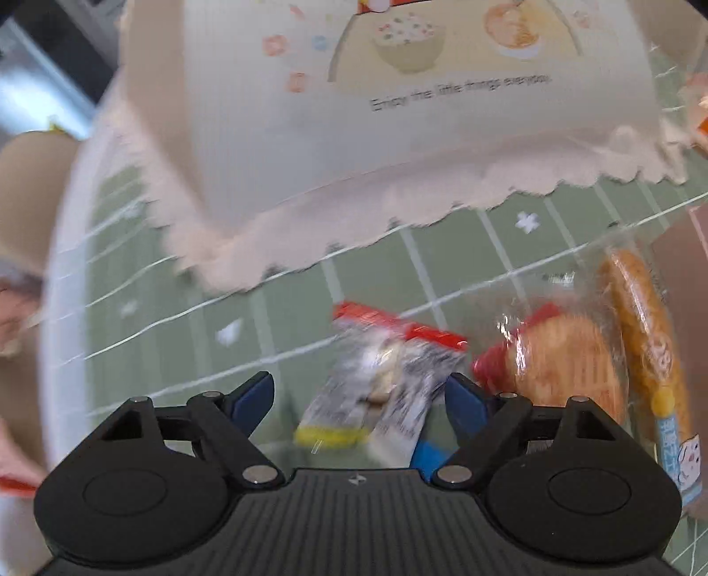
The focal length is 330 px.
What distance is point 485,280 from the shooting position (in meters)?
0.168

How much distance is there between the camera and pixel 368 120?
0.163m

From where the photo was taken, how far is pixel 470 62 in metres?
0.143

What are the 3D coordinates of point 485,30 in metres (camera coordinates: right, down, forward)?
(0.072, -0.151, 0.130)

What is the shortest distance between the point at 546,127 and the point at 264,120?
0.173 metres

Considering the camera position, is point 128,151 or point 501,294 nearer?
point 501,294

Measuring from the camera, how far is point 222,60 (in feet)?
0.432

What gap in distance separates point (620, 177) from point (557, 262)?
97mm

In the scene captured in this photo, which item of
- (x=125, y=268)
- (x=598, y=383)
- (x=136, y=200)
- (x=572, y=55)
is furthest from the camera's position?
(x=136, y=200)

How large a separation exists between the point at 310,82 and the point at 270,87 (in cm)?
2.2

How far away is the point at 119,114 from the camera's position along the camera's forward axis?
1.067ft

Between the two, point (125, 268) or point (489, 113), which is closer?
point (489, 113)

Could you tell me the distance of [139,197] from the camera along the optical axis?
0.251m

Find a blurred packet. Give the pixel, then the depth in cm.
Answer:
(381, 390), 15.9 cm

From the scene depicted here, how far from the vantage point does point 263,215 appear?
19.4 cm

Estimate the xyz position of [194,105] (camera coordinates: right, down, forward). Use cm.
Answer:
(-9.2, -10.8, 14.5)

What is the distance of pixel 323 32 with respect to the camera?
0.130m

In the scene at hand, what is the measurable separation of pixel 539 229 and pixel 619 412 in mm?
113
